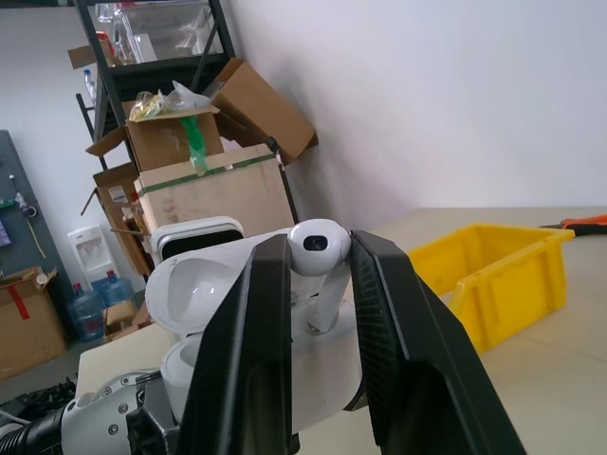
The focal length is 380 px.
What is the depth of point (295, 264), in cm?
9.5
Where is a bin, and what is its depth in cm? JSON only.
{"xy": [503, 272], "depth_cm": 34.2}
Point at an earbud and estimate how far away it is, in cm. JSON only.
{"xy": [319, 242], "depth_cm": 9.6}
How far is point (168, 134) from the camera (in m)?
1.00
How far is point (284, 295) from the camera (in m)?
0.07
